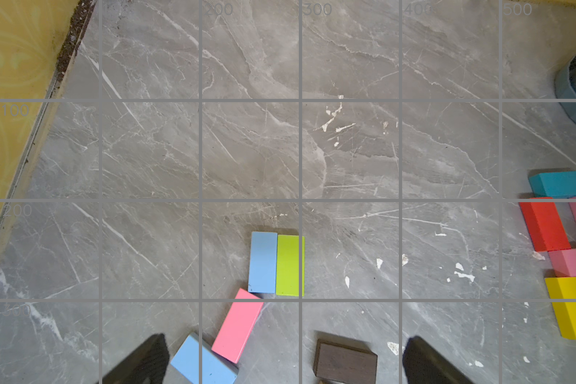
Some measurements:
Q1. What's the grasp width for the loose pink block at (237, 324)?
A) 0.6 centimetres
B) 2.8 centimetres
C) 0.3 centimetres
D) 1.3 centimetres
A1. B

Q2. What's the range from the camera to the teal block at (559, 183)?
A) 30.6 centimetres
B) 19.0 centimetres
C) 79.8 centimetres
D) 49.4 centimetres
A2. A

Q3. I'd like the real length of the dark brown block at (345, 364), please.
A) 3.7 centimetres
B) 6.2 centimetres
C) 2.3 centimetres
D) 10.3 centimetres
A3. B

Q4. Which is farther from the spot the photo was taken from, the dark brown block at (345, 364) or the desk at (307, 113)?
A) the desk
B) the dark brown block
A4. A

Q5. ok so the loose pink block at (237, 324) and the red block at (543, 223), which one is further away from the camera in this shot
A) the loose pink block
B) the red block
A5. B

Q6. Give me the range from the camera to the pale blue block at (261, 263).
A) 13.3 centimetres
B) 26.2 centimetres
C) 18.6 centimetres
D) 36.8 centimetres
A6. B

